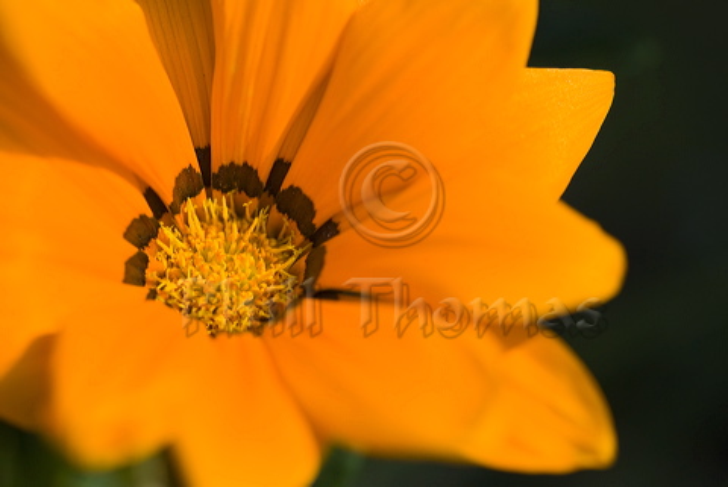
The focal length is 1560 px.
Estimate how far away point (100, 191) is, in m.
0.146
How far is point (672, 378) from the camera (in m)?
0.198
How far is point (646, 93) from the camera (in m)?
0.196
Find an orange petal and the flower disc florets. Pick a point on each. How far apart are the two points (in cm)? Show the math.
Orange petal: pixel (446, 393), depth ~ 13.3 cm
Flower disc florets: pixel (223, 266), depth ~ 16.8 cm
Difference in the image plane ~ 2.4 cm
Depth difference = 16.8 - 13.3 = 3.5 cm
Straight-line distance = sqrt(difference in the image plane**2 + depth difference**2) = sqrt(2.4**2 + 3.5**2) = 4.2 cm
